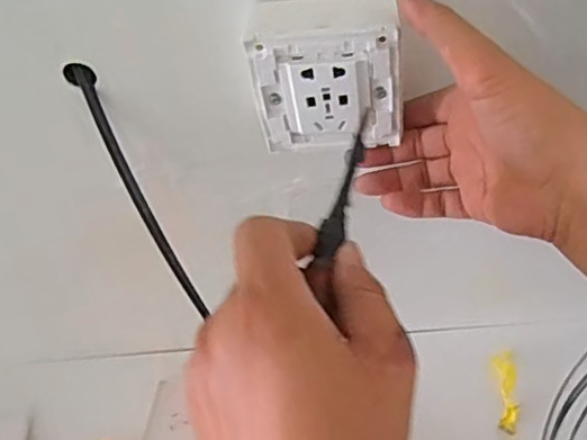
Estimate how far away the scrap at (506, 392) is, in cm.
63.6
